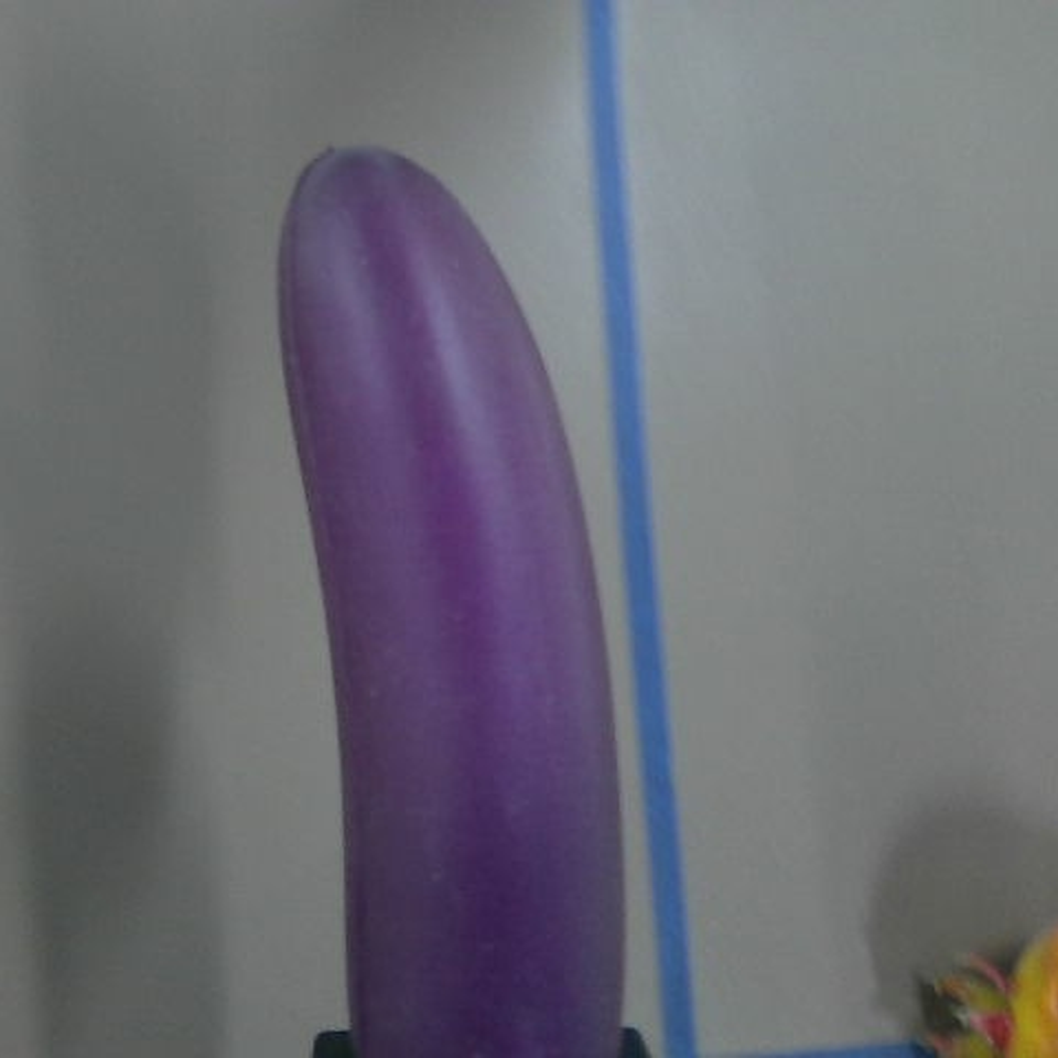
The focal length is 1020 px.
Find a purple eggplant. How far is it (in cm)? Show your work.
Location: (446, 574)
Endpoints: (327, 618), (593, 591)
Size in the image = sqrt((593 - 327)^2 + (618 - 591)^2) = 267 px
True size: about 3.2 cm
Distance from the camera = focal length * true size / size in the image = 1020 * 3.2 / 267 = 12.2 cm
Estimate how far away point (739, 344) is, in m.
0.301
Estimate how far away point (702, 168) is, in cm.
30.6
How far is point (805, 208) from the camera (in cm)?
30.8
